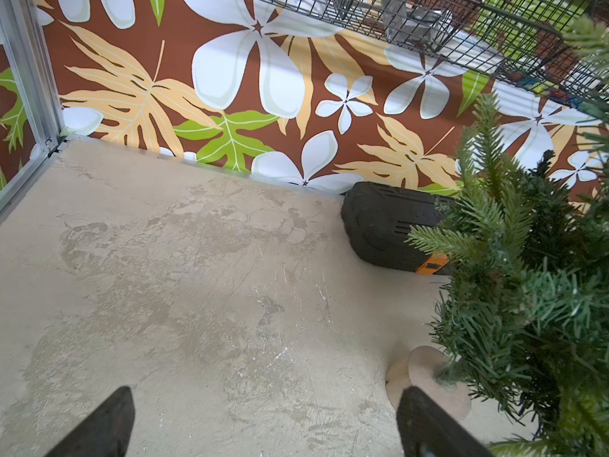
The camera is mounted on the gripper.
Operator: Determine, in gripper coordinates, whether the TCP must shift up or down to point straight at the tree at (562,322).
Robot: Down
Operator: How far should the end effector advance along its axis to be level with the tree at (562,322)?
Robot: 59mm
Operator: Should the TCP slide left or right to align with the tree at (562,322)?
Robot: Right
